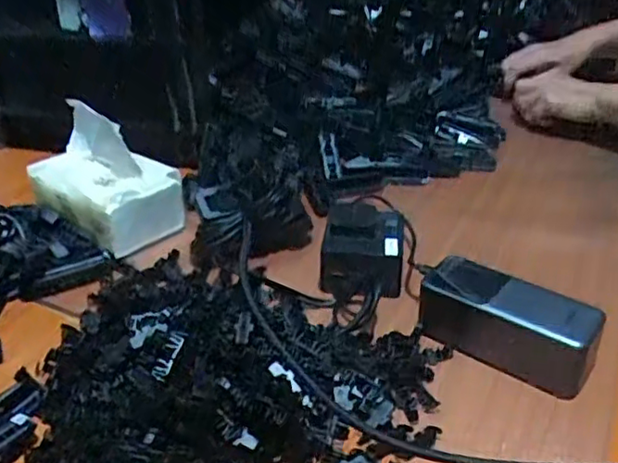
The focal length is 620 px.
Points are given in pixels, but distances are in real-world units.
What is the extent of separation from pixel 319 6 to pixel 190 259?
0.663m

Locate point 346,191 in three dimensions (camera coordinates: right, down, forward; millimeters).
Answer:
(43, -47, 720)

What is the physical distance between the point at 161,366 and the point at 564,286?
43.9 cm

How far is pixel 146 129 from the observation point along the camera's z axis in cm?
79.6

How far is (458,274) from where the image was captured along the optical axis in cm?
48.2

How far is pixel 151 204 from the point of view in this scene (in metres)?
0.614

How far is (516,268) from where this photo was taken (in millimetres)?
650

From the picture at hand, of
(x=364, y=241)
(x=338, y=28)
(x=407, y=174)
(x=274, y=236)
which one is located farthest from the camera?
(x=338, y=28)

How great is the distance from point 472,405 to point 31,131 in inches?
27.12

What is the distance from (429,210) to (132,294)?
1.069 ft

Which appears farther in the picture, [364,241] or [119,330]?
[364,241]

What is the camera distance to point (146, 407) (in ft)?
1.283

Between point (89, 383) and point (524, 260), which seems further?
point (524, 260)

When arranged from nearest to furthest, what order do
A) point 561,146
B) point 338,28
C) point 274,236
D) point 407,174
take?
point 274,236
point 407,174
point 561,146
point 338,28

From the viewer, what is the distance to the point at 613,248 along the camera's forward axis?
610mm

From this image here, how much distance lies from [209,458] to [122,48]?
0.529 meters

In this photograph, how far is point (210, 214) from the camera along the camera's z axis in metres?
0.594

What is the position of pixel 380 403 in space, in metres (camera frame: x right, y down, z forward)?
(0.048, 0.115, 0.415)

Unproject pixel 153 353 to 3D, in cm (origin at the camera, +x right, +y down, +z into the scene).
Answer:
(-10.0, 7.8, 40.5)

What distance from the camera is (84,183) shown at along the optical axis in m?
0.601

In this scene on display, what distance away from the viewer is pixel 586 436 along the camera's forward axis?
407 millimetres

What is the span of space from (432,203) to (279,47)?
514 millimetres

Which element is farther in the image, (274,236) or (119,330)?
(274,236)
